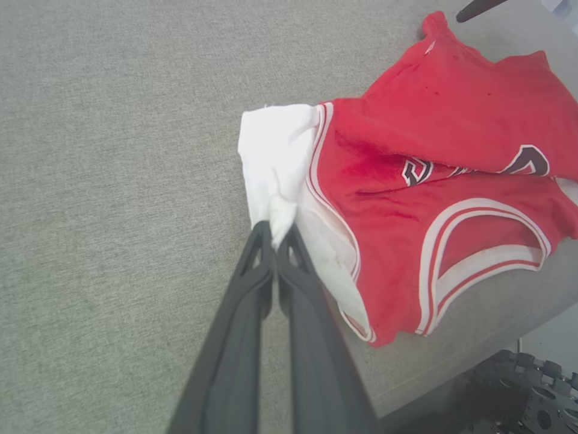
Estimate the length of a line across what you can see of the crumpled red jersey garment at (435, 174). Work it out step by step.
Real span ~ 20.8 cm
Edge pixels: (379, 77), (494, 274)
Apparent span = sqrt((494 - 379)**2 + (274 - 77)**2) = 228 px
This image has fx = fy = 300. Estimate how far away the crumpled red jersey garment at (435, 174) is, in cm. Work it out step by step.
Distance from the camera = focal length * real span / apparent span = 300 * 20.8 / 228 = 27.4 cm
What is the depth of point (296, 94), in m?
0.269
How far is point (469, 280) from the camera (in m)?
0.241
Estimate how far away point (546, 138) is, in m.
0.264
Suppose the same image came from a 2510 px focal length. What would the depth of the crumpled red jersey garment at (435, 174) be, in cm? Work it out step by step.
Distance from the camera = focal length * real span / apparent span = 2510 * 20.8 / 228 = 229.0 cm
